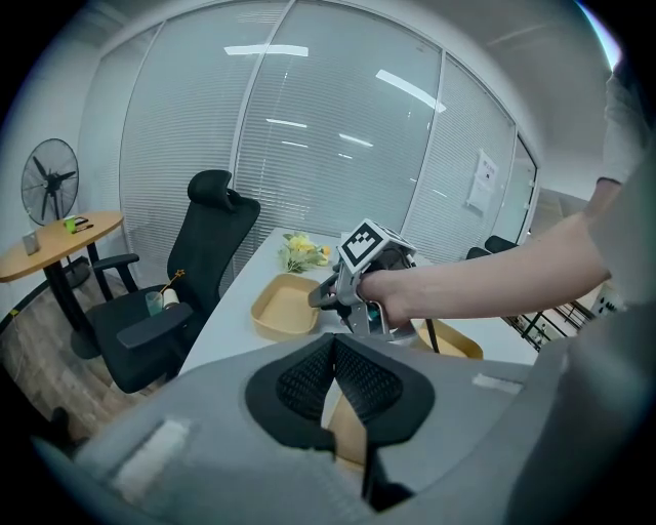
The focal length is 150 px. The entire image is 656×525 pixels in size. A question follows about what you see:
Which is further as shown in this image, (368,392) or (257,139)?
(257,139)

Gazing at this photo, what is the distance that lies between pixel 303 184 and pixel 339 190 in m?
0.203

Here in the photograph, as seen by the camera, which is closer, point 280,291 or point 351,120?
point 280,291

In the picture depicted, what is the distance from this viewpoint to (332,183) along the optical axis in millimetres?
811

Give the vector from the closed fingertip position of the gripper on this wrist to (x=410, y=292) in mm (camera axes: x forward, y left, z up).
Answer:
(48, -81, 18)

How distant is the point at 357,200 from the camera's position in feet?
2.848

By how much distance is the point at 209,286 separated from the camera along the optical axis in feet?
1.897

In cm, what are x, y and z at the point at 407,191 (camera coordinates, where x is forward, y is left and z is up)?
(87.0, -49.0, 44.1)

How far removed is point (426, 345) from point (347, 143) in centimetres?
93.8

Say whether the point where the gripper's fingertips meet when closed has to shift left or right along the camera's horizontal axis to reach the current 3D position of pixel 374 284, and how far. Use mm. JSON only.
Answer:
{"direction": "right", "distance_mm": 47}

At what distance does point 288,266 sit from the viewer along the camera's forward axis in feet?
1.441

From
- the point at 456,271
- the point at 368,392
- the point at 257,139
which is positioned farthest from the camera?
the point at 257,139

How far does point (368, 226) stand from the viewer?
20.5 cm

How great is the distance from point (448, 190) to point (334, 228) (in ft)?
2.872

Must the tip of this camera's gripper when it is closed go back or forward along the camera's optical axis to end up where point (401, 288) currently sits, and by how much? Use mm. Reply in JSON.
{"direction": "forward", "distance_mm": 55}

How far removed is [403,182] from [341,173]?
0.389 metres

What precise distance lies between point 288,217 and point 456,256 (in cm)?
141.4

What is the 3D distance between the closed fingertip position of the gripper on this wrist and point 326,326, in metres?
0.211

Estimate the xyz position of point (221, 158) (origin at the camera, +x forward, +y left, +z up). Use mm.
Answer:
(660, 592, 566)

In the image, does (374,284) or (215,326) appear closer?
(374,284)

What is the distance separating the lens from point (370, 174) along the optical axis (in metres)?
0.810

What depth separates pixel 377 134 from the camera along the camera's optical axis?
0.711 meters

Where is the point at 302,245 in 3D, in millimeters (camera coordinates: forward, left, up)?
(467, 82, 47)

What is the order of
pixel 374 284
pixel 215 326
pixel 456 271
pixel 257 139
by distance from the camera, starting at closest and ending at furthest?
pixel 456 271 < pixel 374 284 < pixel 215 326 < pixel 257 139

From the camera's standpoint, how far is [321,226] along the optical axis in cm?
90.9

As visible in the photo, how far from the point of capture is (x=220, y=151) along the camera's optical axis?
64.1cm

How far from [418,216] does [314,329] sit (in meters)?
1.018
